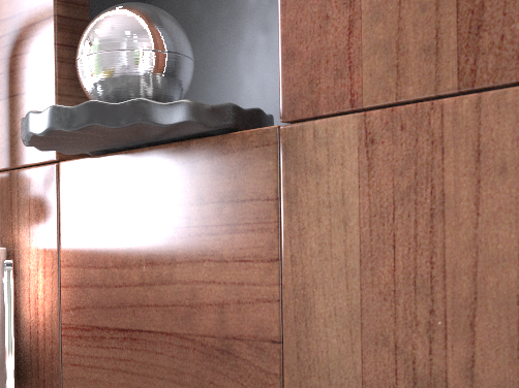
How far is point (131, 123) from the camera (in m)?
0.801
